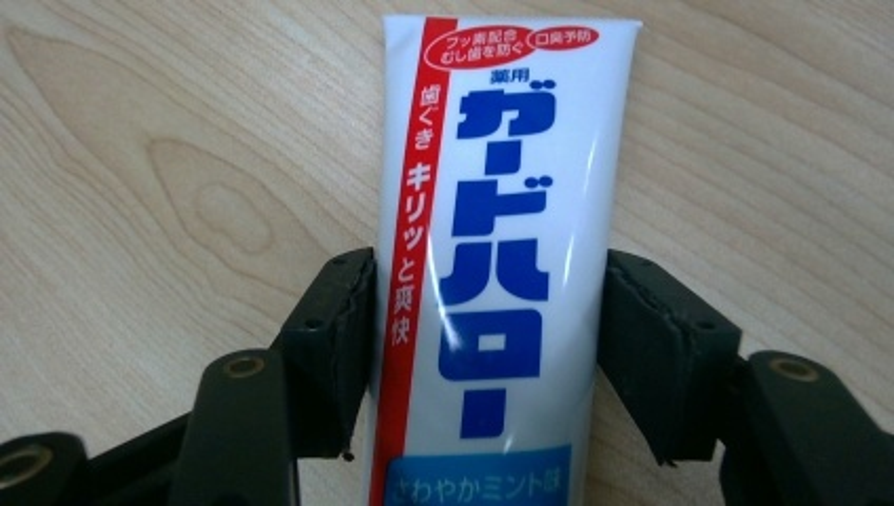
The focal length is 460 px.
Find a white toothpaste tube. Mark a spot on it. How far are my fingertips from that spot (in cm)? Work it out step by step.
Where the fingertips would meet: pixel (482, 279), depth ≈ 11.2 cm
White toothpaste tube: pixel (507, 87), depth ≈ 8.5 cm
Forward = object depth - fingertip depth = 8.5 - 11.2 = -2.7 cm
Right of the fingertips ≈ 0.3 cm
Down from the fingertips ≈ -3.7 cm
Straight-line distance = sqrt(forward^2 + right^2 + down^2) = sqrt((-2.7)^2 + 0.3^2 + (-3.7)^2) = 4.6 cm
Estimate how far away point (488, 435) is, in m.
0.077
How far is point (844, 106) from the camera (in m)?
0.110
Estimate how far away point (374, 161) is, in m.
0.116
